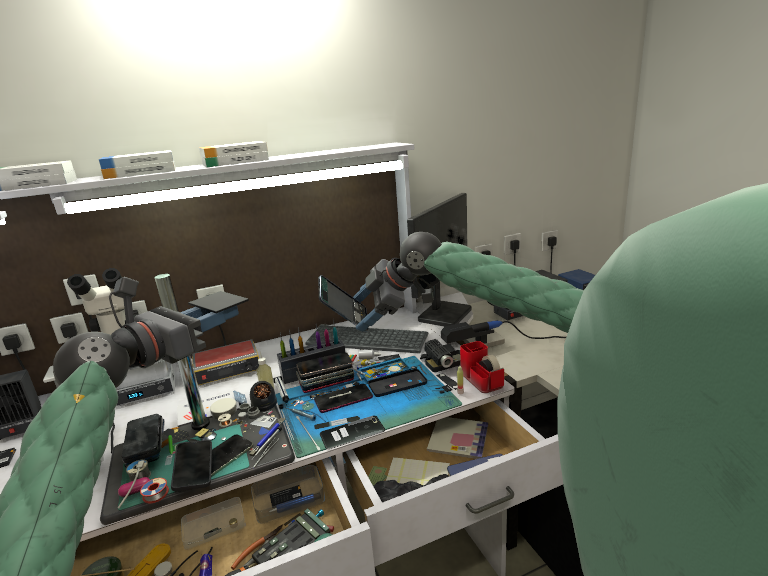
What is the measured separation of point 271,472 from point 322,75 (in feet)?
3.923

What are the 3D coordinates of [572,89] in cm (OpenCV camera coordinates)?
(76.2, -80.3, 191.7)

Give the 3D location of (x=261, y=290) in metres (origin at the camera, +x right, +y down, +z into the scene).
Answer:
(-0.425, 0.009, 1.643)

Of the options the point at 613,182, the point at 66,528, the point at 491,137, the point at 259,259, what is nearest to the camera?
the point at 66,528

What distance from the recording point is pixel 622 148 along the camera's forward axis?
211.4cm

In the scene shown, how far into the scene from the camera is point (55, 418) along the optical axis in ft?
1.812

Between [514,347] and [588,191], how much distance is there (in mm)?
915

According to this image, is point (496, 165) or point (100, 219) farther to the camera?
point (496, 165)

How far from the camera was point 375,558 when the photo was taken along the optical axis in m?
1.013

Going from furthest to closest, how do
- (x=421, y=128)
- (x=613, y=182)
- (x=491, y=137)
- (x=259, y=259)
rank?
(x=613, y=182)
(x=491, y=137)
(x=421, y=128)
(x=259, y=259)

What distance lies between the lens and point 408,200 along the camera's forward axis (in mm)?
1674

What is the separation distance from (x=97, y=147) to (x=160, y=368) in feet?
2.162

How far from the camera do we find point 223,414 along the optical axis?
1.239 m

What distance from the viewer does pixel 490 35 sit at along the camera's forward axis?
67.36 inches

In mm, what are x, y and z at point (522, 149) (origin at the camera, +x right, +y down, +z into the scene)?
(558, -558, 1912)

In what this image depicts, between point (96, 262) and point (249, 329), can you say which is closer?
point (96, 262)

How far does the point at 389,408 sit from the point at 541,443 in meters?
0.388

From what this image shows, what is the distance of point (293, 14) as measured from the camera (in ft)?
4.739

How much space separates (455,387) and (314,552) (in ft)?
1.938

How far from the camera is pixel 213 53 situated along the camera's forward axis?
1.394 metres

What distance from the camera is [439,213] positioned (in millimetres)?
1626

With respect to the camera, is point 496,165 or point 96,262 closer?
point 96,262

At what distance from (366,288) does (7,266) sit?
105.6cm
